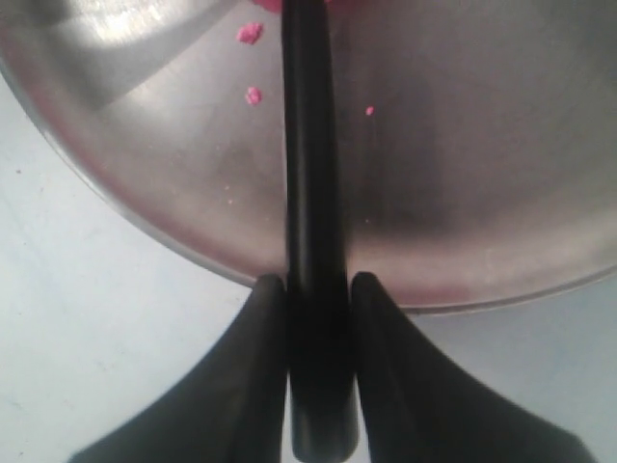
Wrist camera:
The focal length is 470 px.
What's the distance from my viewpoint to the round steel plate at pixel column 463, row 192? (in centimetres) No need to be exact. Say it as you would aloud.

Fourteen centimetres.

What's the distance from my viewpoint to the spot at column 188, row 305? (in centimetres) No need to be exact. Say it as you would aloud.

Eighteen centimetres.

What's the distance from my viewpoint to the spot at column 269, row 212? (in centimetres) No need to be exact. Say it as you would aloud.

Fifteen centimetres.

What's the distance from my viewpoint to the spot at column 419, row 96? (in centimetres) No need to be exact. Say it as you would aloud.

Fourteen centimetres.

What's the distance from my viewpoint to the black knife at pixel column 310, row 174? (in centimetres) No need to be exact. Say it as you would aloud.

Twelve centimetres.

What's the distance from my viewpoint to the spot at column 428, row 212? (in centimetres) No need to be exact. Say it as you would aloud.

Fourteen centimetres.

